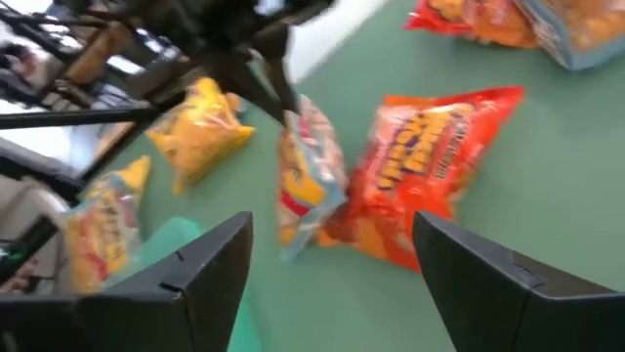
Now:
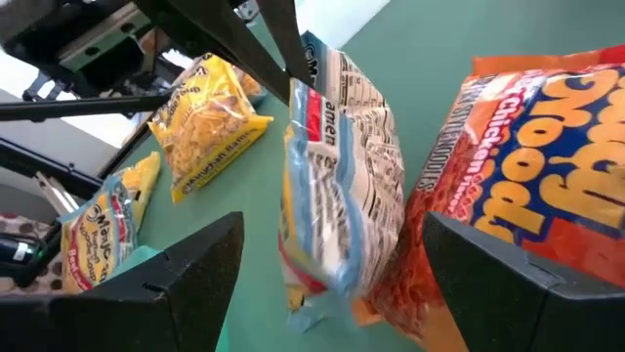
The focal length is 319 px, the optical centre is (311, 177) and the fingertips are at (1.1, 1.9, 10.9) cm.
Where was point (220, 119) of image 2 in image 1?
[215, 129]
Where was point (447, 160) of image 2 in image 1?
[369, 151]
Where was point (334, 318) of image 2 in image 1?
[312, 242]
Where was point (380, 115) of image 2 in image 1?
[328, 129]
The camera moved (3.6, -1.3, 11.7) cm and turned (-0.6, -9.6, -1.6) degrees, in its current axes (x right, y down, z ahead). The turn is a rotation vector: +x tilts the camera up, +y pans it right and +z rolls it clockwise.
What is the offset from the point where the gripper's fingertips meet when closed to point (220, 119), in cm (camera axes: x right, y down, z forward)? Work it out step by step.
In image 1: (215, 129)
Lens distortion: small
Without the rotation = (215, 129) rotated by (0.6, 9.6, 1.6) degrees = (272, 125)
Shift in x = 272 - 220 = 52 px
Pixels from centre = 272 - 311 = -39 px
Depth = (focal length * move right - pixels from centre * move ahead) / shift = (319 * 3.6 - (-39) * 11.7) / 52 = (1148.4 - (-456.3)) / 52 = 1604.7 / 52 = 30.9 cm
Right of the camera = (x - centre x) * depth / focal length = (220 - 311) * 30.9 / 319 = -8.8 cm
Down from the camera = (y - centre y) * depth / focal length = (119 - 177) * 30.9 / 319 = -5.6 cm
Offset = (right, down, depth) - fingertips = (-8.8, -5.6, 30.9) - (1.1, 1.9, 10.9) = (-9.9, -7.5, 20.0) cm
Between the fingers? no
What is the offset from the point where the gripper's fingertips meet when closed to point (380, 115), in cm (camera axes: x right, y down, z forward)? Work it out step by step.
In image 1: (328, 129)
Lens distortion: small, but the point shifts too little to triangulate reliably
Depth ≈ 16.2 cm
Right of the camera = (x - centre x) * depth / focal length = (380 - 311) * 16.2 / 319 = 3.5 cm
Down from the camera = (y - centre y) * depth / focal length = (115 - 177) * 16.2 / 319 = -3.1 cm
Offset = (right, down, depth) - fingertips = (3.5, -3.1, 16.2) - (1.1, 1.9, 10.9) = (2.4, -5.0, 5.3) cm
Between the fingers? no
